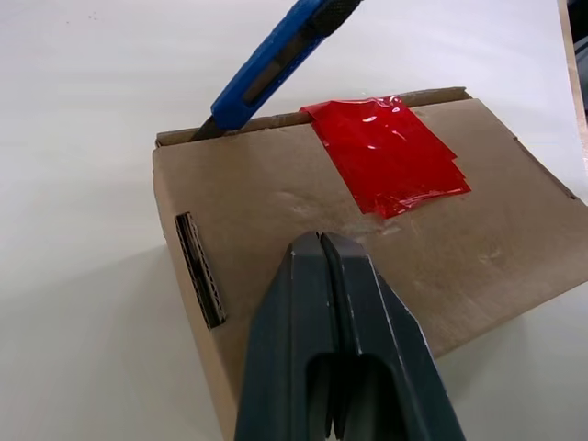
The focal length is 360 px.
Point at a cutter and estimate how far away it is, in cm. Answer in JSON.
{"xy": [267, 67], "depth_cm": 11.7}
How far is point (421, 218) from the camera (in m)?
0.12
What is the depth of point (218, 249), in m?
0.10
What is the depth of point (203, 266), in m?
0.10
